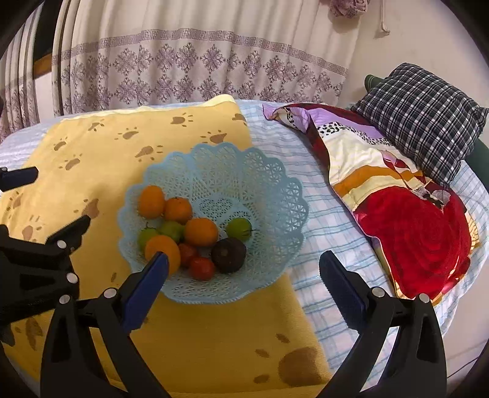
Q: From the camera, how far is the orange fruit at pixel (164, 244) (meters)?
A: 0.162 meters
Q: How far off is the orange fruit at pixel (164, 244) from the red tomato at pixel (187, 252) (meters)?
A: 0.031 meters
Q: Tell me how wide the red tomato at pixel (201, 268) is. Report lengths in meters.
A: 0.025 meters
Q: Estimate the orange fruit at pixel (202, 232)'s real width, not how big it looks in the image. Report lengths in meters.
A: 0.038 meters
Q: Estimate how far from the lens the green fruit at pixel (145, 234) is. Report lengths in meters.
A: 0.178 meters
